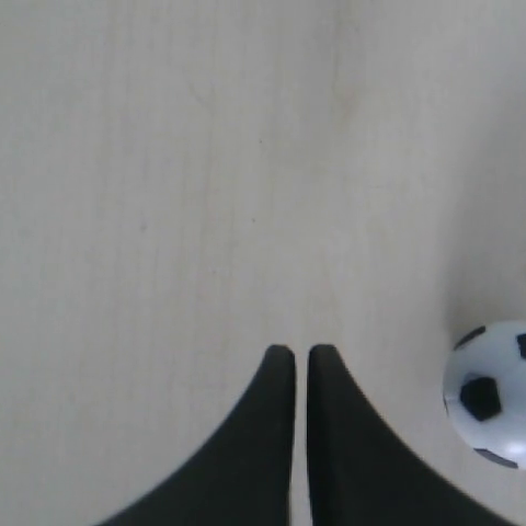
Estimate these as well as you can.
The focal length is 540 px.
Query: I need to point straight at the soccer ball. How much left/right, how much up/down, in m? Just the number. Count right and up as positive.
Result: [+0.047, -0.002]
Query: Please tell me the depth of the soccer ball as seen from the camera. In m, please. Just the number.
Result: 0.120
